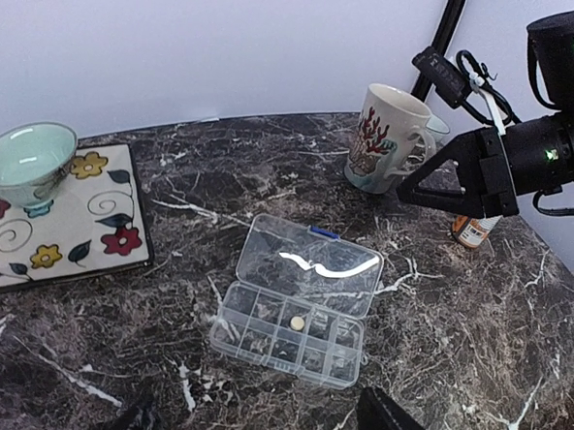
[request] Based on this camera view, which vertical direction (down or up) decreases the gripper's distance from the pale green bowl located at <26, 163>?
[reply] up
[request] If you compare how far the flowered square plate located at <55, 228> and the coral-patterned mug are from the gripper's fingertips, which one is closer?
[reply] the flowered square plate
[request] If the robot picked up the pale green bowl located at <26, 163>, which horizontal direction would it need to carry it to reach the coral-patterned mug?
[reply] right
